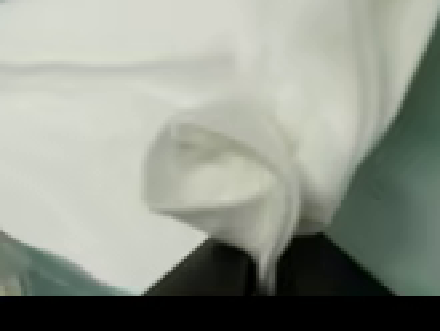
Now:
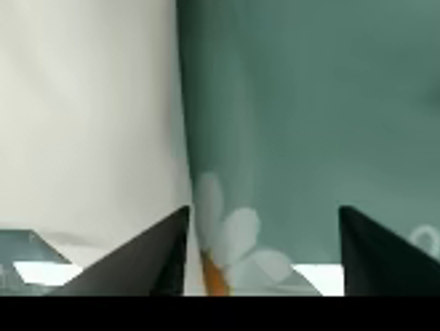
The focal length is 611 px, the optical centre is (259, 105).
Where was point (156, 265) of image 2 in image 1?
on the gripper
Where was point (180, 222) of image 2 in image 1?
on the gripper
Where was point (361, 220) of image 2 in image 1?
on the gripper
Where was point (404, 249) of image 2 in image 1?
on the gripper
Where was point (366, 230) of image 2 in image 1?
on the gripper
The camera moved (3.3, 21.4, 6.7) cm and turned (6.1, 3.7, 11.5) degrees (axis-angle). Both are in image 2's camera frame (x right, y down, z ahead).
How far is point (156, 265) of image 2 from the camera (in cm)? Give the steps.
Match in image 1: it moves with the camera, so can't triangulate
Depth ≈ 15.0 cm
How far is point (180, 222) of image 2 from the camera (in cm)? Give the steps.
Match in image 1: it moves with the camera, so can't triangulate
Depth ≈ 17.7 cm
